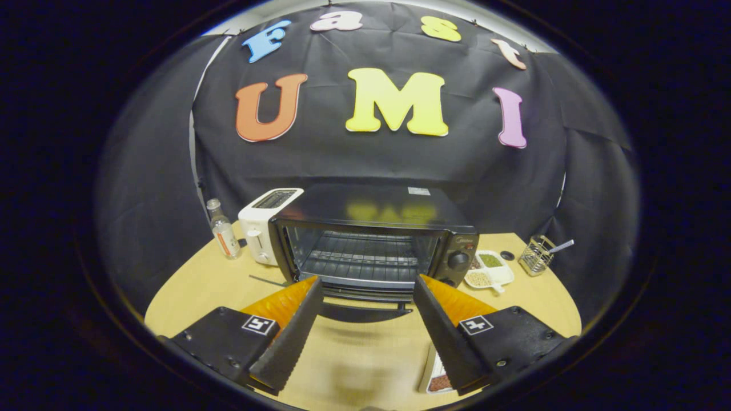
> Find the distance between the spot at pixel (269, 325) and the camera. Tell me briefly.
Roughly 6.2 centimeters.
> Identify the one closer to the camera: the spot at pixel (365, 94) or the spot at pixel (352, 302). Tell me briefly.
The spot at pixel (352, 302), I think.
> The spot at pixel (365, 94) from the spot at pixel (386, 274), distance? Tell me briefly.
That's roughly 62.1 centimeters.
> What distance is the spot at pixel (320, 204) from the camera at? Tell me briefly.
I'd say 32.1 centimeters.
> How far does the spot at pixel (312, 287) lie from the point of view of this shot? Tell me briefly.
I'd say 12.4 centimeters.
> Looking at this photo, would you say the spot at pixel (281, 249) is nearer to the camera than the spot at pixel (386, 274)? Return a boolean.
True
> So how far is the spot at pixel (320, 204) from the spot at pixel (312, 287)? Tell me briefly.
Best guess: 21.6 centimeters.
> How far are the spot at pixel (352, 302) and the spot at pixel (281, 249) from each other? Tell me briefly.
I get 18.3 centimeters.
